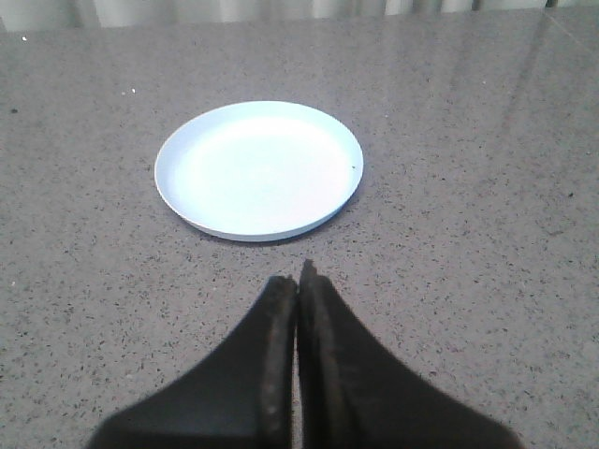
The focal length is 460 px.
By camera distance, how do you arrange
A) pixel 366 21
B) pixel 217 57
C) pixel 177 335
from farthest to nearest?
pixel 366 21, pixel 217 57, pixel 177 335

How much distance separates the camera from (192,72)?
1.814 ft

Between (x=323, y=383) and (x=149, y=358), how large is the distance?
0.817 feet

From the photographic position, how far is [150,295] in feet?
1.08

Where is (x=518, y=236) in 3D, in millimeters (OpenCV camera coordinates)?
(171, 26, 363)

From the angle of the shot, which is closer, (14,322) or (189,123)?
(14,322)

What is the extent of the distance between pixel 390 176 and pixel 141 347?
249mm

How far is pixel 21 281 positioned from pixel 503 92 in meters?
0.50

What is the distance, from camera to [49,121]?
48.1 centimetres

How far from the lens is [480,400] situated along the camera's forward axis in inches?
10.84

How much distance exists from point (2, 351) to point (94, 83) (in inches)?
13.20

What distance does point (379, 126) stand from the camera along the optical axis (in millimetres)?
472

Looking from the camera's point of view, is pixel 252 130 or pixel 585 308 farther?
pixel 252 130

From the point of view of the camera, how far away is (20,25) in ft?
2.06

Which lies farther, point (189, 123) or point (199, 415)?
point (189, 123)

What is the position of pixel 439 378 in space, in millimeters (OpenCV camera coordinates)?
(86, 108, 285)

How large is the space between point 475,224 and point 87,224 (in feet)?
1.04

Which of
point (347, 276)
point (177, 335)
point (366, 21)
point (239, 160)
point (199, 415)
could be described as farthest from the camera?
point (366, 21)

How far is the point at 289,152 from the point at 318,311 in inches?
13.80

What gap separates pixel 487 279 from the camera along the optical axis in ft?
1.10

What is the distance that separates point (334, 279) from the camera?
0.34 meters

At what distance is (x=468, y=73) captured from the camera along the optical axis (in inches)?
21.40

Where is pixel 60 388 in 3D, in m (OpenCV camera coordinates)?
(-0.146, 0.113, 0.282)
